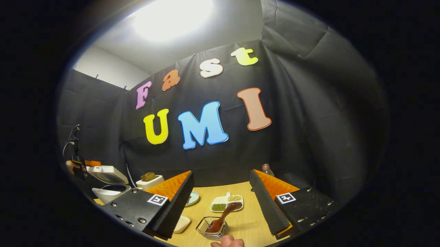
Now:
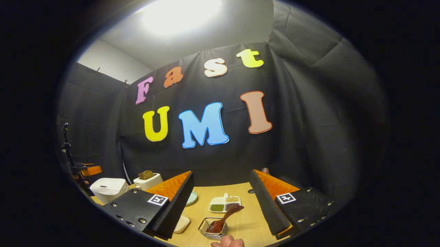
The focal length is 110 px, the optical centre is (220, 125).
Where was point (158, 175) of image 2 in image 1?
[160, 176]
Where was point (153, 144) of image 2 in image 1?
[154, 147]
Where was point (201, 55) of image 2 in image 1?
[196, 57]
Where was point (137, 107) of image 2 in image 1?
[137, 112]
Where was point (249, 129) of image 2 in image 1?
[248, 126]
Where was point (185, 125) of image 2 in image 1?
[184, 126]
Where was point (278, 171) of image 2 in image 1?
[281, 167]
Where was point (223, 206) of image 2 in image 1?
[225, 205]
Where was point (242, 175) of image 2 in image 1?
[244, 173]
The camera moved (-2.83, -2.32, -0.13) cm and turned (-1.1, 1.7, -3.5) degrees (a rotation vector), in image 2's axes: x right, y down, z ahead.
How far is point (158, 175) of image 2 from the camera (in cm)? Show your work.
Same point in image 1: (160, 176)
Lens distortion: too large to triangulate
Estimated depth ≈ 61.3 cm
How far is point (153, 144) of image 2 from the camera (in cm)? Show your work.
Same point in image 1: (154, 147)
Lens distortion: too large to triangulate
Estimated depth ≈ 79.3 cm
